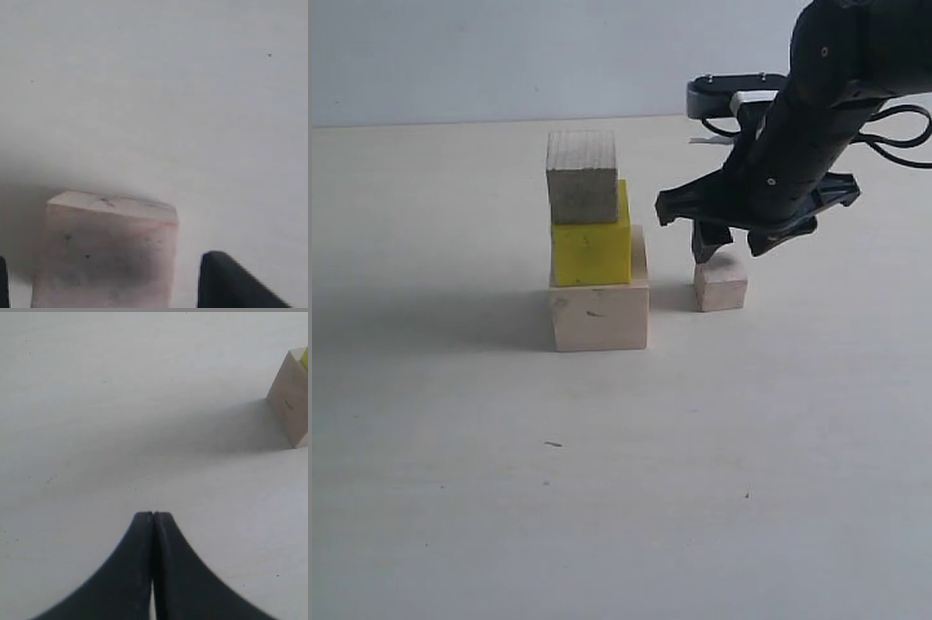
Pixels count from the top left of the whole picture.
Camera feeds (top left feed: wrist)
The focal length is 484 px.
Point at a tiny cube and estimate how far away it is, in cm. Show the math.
Location: (101, 277)
Opposite edges: (37, 260), (172, 280)
Size in pixels = sqrt((172 - 37)^2 + (280 - 260)^2) = 136 px
Actual size ≈ 4.0 cm
Distance = focal length * actual size / size in pixels = 484 * 4.0 / 136 = 14.2 cm
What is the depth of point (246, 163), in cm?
17.6
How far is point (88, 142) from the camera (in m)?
0.18
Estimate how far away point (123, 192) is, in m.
0.18
